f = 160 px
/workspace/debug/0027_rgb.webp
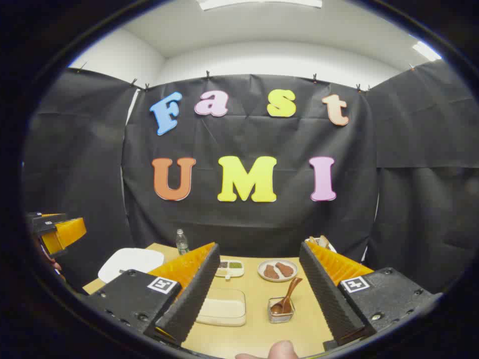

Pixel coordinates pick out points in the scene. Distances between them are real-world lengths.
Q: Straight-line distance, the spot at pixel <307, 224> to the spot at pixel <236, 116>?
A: Just about 36.2 inches.
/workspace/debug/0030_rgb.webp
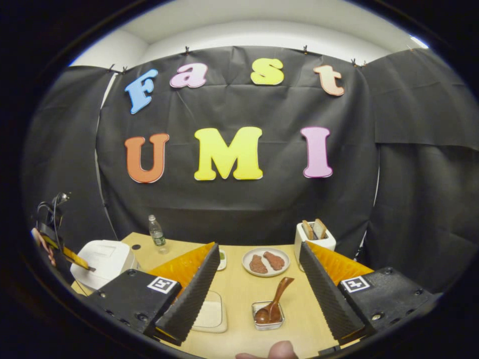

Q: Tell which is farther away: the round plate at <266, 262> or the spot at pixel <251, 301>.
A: The round plate at <266, 262>, I'd say.
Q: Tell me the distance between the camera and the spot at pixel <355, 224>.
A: Around 30.9 inches.
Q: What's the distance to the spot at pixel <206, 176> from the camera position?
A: I'd estimate 32.7 inches.
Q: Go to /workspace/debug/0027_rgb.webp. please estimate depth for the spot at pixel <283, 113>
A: Its depth is about 38.7 inches.
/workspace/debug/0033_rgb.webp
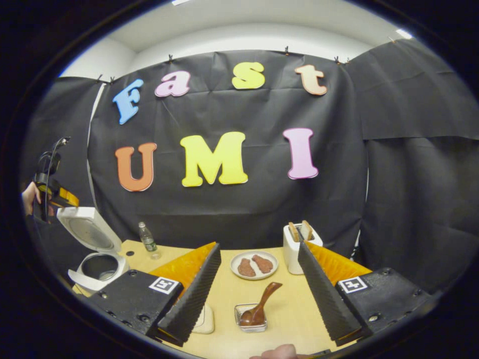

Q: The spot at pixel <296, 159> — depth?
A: Its depth is about 31.6 inches.
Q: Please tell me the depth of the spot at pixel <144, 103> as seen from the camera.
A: The spot at pixel <144, 103> sits about 31.0 inches away.
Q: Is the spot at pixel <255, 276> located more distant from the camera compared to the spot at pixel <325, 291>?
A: yes
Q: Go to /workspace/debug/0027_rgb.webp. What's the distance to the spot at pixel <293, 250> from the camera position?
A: Looks like 34.8 inches.
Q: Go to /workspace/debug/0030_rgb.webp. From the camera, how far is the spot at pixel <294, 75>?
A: It's about 30.1 inches away.
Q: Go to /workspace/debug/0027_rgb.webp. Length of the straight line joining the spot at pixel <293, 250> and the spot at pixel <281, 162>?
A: Close to 25.3 inches.
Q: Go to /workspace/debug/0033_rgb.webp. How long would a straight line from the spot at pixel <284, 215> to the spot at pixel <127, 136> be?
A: Just about 43.0 inches.
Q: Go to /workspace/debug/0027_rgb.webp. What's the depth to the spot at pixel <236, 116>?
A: The camera is 39.4 inches from the spot at pixel <236, 116>.
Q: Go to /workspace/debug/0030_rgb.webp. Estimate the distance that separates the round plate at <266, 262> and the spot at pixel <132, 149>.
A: Straight line: 38.6 inches.
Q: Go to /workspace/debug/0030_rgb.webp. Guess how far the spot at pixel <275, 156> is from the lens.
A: Roughly 31.7 inches from the viewpoint.
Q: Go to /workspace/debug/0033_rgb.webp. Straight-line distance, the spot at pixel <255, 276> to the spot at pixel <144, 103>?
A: I'd say 48.5 inches.
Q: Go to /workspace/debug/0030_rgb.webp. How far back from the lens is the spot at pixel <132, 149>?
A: Somewhere near 31.1 inches.
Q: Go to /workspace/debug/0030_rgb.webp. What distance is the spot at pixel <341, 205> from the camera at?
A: 30.9 inches from the camera.
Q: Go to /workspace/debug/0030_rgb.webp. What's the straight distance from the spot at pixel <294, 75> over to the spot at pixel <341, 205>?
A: I get 38.2 inches.
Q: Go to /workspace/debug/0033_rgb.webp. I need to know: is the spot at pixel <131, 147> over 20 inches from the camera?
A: yes
